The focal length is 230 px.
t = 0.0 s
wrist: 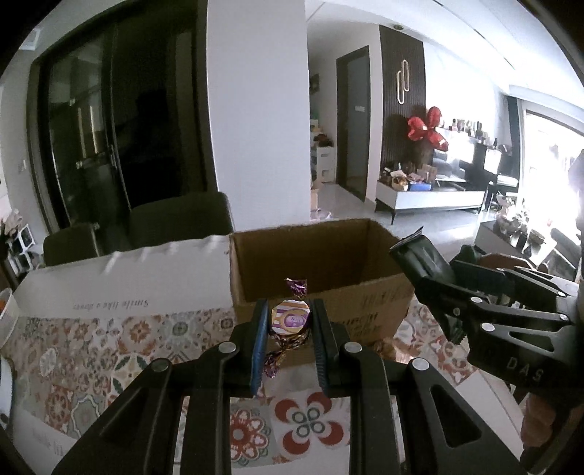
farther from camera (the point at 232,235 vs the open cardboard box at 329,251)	the open cardboard box at 329,251
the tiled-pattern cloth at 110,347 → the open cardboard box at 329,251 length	17.7 in
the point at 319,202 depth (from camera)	111.0 in
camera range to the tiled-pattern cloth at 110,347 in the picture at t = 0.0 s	11.5 in
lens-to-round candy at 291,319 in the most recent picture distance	4.3 in
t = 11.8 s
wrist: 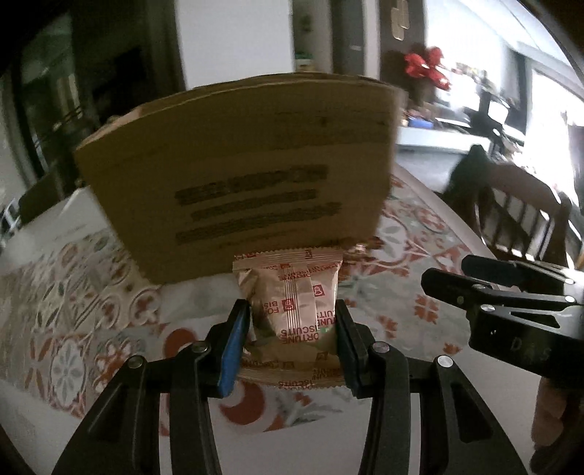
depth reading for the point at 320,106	4.3 in
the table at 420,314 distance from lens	6.2 in
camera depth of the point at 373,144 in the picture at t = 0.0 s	89.3 in
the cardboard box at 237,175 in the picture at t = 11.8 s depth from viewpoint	5.2 in
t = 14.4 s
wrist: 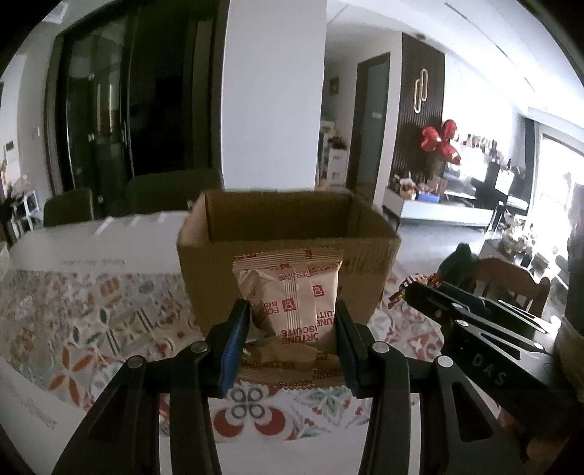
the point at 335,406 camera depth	7.8 in
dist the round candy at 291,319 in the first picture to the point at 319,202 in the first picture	110.5 in
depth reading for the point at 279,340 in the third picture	3.7 in
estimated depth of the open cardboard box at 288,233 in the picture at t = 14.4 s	13.9 in
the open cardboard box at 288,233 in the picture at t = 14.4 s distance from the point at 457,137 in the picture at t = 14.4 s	115.2 in
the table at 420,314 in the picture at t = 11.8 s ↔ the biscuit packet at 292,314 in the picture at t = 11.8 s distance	4.9 in
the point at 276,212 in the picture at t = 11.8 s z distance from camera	6.4 in
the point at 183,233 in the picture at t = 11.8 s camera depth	6.1 in
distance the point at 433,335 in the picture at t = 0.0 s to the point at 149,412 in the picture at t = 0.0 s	16.1 in
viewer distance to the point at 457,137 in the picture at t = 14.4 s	76.0 in
